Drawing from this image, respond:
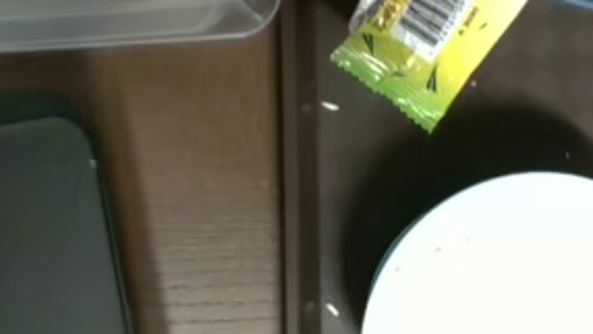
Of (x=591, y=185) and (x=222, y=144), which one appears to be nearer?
(x=591, y=185)

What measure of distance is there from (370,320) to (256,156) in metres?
0.076

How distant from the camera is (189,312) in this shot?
269 millimetres

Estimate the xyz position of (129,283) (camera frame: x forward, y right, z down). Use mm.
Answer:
(265, -67, 46)

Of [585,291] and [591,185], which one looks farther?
[585,291]

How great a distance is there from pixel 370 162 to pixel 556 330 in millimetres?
99

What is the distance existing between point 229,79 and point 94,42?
0.178 feet

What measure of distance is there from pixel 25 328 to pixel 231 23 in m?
0.145

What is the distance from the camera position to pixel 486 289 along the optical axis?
26.9cm

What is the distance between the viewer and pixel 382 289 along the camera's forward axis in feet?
0.837

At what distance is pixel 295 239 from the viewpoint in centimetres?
27.0

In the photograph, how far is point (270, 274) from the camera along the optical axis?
0.890 feet

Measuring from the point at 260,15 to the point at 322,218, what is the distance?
0.274 ft

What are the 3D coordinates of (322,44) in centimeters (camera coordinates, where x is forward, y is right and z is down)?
(26.8, 1.0, -4.8)

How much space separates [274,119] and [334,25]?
0.144ft

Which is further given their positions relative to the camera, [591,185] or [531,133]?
[531,133]

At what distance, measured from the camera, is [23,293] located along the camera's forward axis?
0.259 metres

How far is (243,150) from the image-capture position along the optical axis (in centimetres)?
26.8

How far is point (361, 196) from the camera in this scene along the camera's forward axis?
0.272 m

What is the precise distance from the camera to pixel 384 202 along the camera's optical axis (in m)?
0.273

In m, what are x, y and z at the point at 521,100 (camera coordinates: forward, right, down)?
(0.277, 0.089, -0.027)
